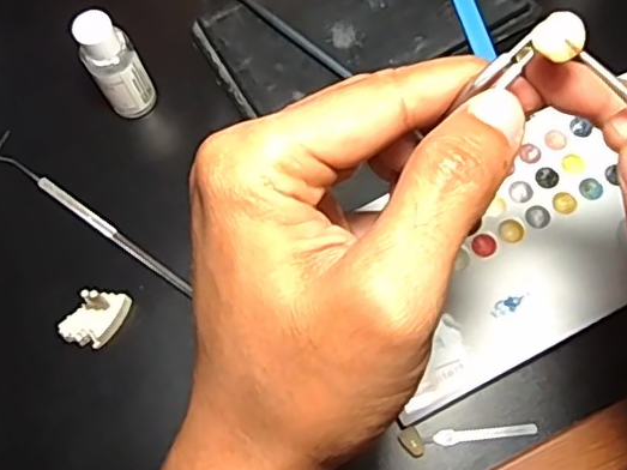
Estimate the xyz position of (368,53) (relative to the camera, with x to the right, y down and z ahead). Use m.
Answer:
(0.027, -0.088, 0.337)

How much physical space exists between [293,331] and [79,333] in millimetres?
173

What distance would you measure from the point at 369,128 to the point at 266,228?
0.121 ft

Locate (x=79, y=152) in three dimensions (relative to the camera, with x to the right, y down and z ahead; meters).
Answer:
(-0.164, -0.058, 0.488)

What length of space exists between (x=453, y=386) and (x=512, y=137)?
0.147 meters

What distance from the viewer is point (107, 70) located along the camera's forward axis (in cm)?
31.4

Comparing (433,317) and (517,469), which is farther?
(517,469)

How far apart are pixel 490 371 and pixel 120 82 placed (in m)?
0.208

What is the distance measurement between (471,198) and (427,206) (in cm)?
1.1

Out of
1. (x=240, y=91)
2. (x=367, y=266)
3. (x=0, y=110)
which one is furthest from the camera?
(x=0, y=110)

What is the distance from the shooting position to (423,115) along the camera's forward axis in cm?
17.9

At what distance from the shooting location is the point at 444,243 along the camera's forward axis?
15.5 cm

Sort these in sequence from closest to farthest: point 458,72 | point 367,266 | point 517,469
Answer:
point 367,266
point 458,72
point 517,469

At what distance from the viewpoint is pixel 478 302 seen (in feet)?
0.969

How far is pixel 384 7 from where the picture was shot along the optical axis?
13.53 inches

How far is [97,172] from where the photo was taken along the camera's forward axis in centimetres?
49.5

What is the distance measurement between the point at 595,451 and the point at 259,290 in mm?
185

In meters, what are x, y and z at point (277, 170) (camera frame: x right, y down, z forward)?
(-0.009, -0.016, 0.171)

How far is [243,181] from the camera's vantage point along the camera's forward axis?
0.169 metres

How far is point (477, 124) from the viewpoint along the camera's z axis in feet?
0.548

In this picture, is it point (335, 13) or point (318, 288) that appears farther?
point (335, 13)

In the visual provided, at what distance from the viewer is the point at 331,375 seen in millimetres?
160
